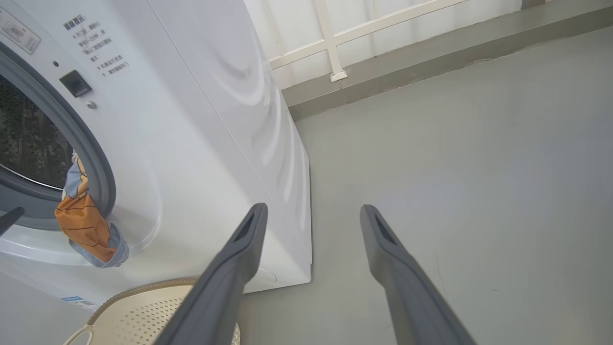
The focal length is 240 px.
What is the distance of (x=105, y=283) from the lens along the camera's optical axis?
0.417 m

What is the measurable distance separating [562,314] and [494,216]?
0.497 feet

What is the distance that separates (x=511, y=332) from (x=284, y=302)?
1.058 ft

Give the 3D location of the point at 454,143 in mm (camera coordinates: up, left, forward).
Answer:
(58, -325, 517)

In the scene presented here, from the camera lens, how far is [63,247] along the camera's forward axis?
380mm

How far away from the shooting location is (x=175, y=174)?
0.797ft

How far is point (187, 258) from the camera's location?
0.351m

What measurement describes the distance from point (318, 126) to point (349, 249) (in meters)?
0.437

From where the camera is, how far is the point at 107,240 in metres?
0.307

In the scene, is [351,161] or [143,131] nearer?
[143,131]

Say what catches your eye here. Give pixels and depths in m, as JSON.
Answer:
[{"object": "washing machine", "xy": [191, 143], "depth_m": 0.218}]

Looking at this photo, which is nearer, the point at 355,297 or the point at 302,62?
the point at 355,297

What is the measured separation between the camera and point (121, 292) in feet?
1.353

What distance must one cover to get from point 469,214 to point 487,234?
41 mm

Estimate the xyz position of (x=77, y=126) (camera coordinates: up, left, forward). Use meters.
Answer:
(0.043, 0.229, 0.227)

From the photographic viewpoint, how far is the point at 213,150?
0.226m

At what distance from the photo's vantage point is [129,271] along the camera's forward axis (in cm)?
38.5

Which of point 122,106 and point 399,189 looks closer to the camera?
point 122,106
